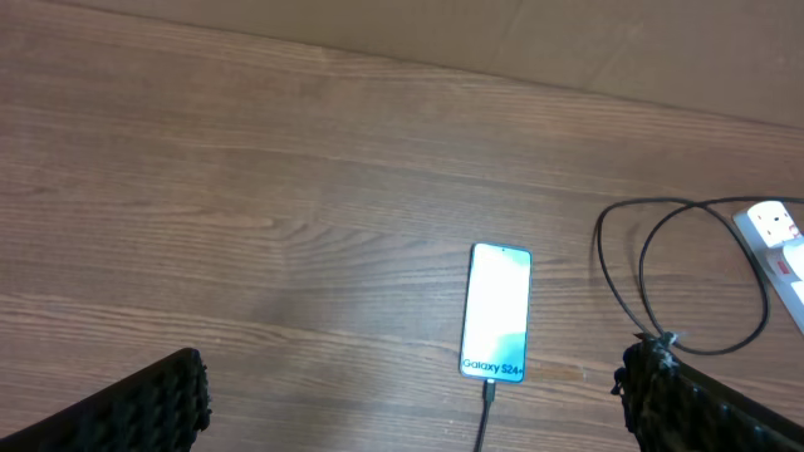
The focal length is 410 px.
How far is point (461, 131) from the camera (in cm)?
55.5
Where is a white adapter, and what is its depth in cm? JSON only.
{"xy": [766, 225], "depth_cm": 53.0}
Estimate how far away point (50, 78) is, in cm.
50.8
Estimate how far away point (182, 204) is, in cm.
48.5
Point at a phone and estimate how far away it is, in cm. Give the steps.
Pixel: (498, 293)
Opposite edges: (491, 379), (505, 246)
Size in pixels = √((505 - 491)² + (379 - 246)²) = 134 px
Physical size ≈ 15.7 cm
Depth = focal length × physical size / size in pixels = 410 × 15.7 / 134 = 48.0 cm
